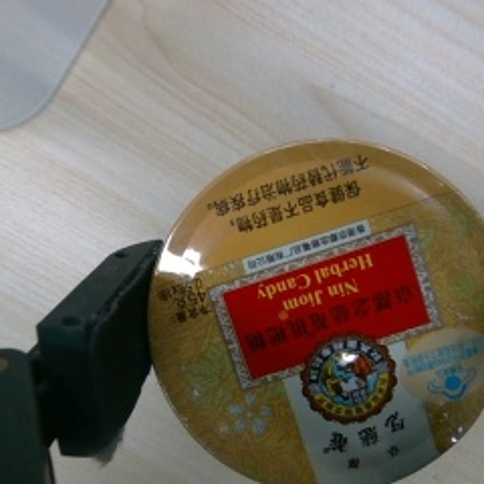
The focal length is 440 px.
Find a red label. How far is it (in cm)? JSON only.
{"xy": [353, 293], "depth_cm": 7.2}
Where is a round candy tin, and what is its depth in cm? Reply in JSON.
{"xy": [329, 315], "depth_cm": 7.2}
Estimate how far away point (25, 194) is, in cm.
15.8
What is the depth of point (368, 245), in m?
0.071
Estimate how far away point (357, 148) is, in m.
0.070
